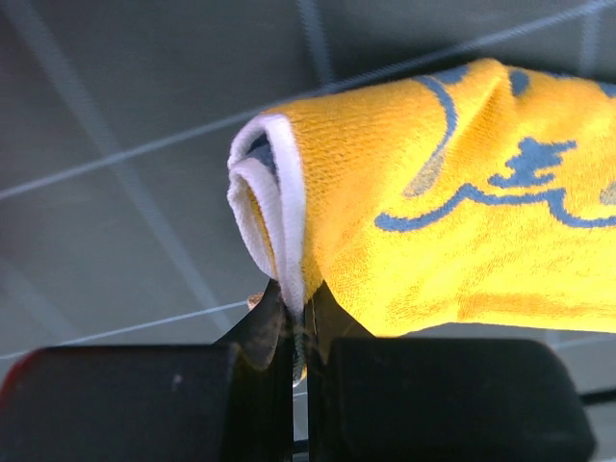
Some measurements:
the point at 391,189 distance to camera: 13 cm.
more remote of the point at 135,333 and the point at 43,232: The point at 135,333.
spatial distance the point at 444,82 to the point at 56,38: 15 cm.
